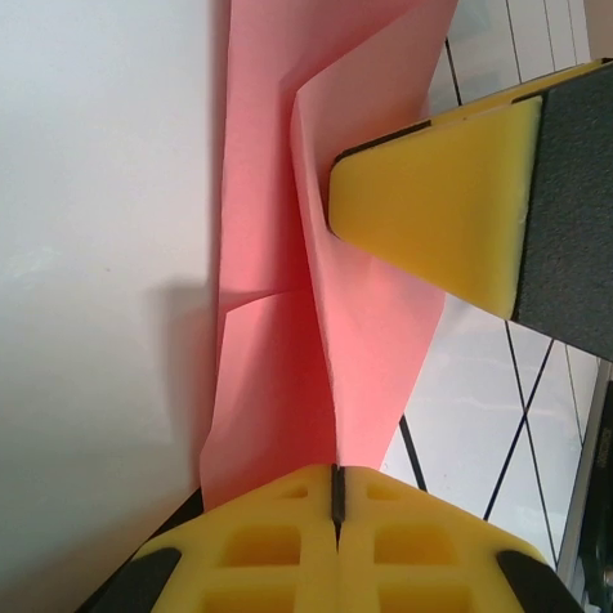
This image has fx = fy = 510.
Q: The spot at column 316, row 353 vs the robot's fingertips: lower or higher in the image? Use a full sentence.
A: The spot at column 316, row 353 is higher in the image.
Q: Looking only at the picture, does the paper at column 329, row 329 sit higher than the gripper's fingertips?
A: Yes.
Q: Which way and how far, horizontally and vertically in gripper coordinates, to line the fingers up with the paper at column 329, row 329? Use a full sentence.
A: The in-plane displacement from the gripper axis to the paper at column 329, row 329 amounts to 0.2 cm to the left and 2.1 cm up.
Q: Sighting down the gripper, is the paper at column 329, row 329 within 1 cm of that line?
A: no
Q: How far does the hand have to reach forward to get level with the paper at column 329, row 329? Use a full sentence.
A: Along the tool axis, the paper at column 329, row 329 sits beyond the tool tip by 2.4 cm.
